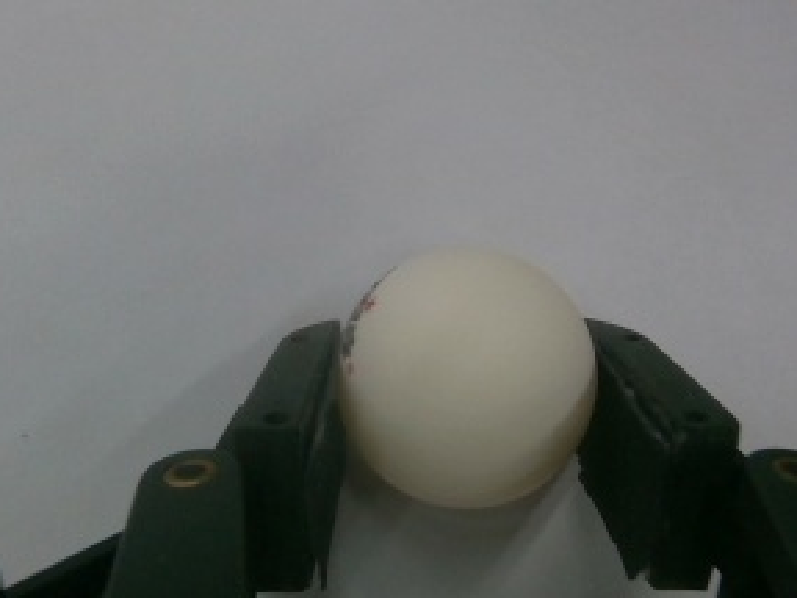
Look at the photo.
[INFO] camera-to-white ball distance: 2.7 inches
[INFO] the white ball width: 1.2 inches
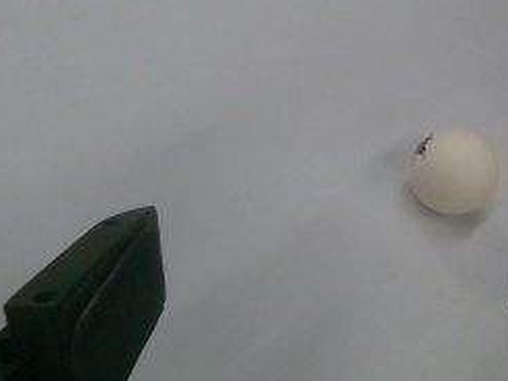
[INFO] camera-to-white ball distance: 7.6 inches
